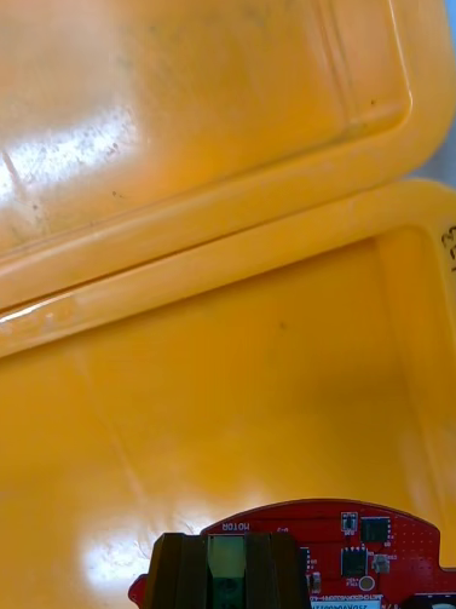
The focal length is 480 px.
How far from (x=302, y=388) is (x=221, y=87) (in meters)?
0.14

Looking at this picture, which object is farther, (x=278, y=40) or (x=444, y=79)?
(x=278, y=40)

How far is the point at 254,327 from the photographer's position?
0.23 meters

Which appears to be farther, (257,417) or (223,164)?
(257,417)

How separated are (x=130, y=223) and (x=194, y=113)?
3.11 inches

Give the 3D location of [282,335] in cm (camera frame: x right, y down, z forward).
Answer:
(2.7, 1.6, 23.3)

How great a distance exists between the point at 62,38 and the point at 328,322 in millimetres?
173

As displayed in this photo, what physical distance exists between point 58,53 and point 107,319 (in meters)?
0.12

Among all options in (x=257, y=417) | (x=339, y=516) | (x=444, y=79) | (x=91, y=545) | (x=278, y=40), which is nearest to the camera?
(x=339, y=516)

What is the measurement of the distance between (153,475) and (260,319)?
104mm

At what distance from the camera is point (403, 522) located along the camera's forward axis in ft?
0.39

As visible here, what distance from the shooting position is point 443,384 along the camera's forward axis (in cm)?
19.0

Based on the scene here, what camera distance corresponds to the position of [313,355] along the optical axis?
9.24 inches

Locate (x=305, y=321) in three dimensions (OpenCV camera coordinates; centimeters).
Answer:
(3.8, 0.8, 23.1)

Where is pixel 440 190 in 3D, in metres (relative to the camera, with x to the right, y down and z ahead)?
(0.069, -0.036, 0.153)

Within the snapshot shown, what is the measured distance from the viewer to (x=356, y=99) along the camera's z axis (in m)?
0.21

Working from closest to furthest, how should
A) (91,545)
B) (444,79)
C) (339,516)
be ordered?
1. (339,516)
2. (444,79)
3. (91,545)

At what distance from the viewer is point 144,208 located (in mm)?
222

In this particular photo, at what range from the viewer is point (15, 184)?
221 millimetres

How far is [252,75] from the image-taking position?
208 mm

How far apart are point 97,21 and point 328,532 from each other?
21.4cm

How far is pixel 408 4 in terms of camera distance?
0.464ft

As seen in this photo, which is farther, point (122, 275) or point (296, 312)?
point (296, 312)
